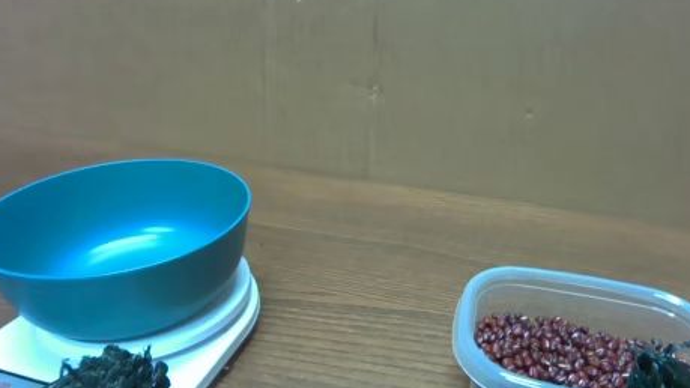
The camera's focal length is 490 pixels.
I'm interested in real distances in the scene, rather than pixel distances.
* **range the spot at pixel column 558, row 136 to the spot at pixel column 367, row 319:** 32.9 cm
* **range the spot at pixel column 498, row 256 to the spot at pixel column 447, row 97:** 20.7 cm
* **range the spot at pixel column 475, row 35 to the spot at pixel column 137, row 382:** 53.1 cm
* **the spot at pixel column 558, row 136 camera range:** 55.2 cm
